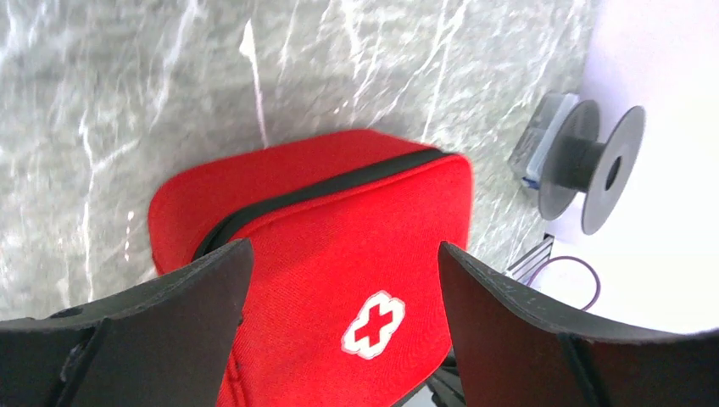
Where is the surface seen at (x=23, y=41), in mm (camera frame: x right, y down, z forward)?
(-164, -80, 177)

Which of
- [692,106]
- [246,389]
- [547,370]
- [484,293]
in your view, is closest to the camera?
[547,370]

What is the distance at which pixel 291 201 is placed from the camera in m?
0.199

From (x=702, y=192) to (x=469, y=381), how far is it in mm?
707

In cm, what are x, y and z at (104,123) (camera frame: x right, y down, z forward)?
(-14.6, -4.8, 20.9)

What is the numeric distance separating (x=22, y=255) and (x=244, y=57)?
6.96 inches

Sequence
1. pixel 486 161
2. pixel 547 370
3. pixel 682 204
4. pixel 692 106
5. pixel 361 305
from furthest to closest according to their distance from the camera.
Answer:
pixel 682 204 > pixel 692 106 > pixel 486 161 > pixel 361 305 > pixel 547 370

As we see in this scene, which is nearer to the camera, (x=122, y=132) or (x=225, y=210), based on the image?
(x=225, y=210)

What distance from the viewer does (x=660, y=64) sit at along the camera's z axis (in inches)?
22.56

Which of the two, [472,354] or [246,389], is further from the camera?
[246,389]

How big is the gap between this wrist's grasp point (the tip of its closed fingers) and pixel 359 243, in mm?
84

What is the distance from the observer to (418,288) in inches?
11.81

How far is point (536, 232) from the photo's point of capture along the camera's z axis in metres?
0.732

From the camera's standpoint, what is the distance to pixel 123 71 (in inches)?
8.13

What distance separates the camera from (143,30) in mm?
206

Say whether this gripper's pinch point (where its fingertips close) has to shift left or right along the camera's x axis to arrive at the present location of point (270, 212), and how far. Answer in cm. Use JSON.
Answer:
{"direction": "left", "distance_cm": 3.9}

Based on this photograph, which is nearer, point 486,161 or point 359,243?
point 359,243

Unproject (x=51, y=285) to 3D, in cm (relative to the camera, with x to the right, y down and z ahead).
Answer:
(-18.5, 4.8, 21.8)

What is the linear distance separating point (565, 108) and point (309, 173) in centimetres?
46.2

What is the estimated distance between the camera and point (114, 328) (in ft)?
0.218

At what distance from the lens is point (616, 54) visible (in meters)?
0.611

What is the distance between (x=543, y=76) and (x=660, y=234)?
37.8cm

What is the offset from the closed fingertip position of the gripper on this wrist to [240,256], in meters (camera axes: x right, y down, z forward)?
(-0.038, 0.001, -0.014)

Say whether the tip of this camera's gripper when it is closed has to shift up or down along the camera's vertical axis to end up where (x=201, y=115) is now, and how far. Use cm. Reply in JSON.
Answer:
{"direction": "up", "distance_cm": 7.7}

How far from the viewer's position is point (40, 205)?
0.202 meters

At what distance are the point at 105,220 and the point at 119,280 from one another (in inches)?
1.76

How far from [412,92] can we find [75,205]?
0.953ft
